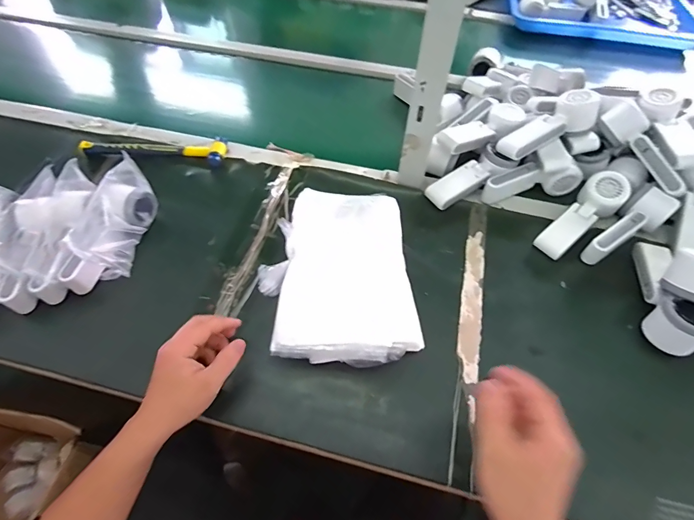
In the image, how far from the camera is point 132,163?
530 millimetres

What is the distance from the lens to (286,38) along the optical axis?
1926 millimetres

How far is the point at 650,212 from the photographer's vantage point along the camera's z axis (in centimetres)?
55.3

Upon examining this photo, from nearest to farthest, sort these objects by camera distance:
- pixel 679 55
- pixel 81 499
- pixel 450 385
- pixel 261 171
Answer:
pixel 81 499 < pixel 450 385 < pixel 261 171 < pixel 679 55

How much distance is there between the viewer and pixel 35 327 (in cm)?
50.2

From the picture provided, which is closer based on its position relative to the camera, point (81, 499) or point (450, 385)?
point (81, 499)

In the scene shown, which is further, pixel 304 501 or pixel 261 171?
pixel 261 171

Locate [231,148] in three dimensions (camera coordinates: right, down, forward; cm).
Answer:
(-20.5, -19.8, 67.6)

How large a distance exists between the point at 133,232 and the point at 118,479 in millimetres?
318

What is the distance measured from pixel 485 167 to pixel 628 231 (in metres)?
0.217

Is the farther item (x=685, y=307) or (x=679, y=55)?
(x=679, y=55)

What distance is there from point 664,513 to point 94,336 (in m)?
0.728

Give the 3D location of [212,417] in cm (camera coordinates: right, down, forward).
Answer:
(-15.0, 17.7, 42.6)

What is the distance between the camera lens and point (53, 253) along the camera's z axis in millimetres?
490

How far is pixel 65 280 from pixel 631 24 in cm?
139.4

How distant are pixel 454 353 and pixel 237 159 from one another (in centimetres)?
47.5

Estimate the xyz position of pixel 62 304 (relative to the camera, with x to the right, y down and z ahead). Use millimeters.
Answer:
(-382, 59, 510)

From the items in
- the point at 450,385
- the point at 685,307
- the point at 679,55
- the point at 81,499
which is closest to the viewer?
the point at 81,499

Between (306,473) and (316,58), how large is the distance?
86.0 centimetres

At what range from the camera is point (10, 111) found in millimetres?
700

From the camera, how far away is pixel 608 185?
1.828 ft

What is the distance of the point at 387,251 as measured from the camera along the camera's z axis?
0.517 metres

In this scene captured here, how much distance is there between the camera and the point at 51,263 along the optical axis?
0.483 meters
